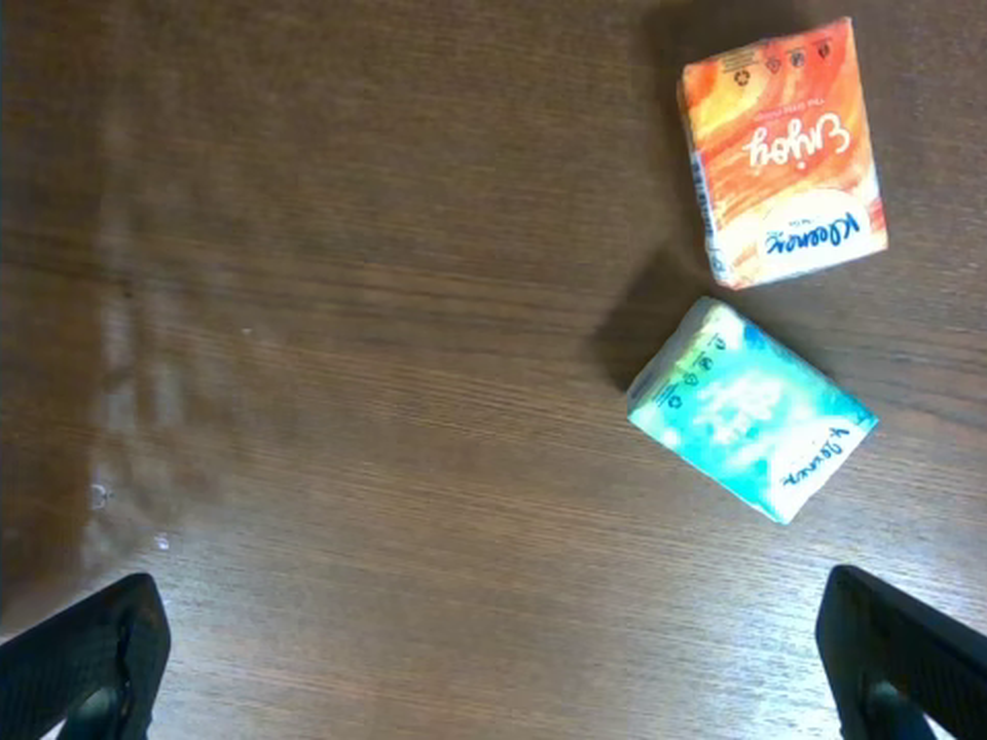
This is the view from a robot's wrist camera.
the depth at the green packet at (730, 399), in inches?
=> 9.3 in.
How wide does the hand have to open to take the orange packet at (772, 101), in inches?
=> 2.2 in.
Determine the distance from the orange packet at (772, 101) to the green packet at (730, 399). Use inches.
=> 3.9 in.
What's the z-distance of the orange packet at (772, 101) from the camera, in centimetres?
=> 21.1 cm.
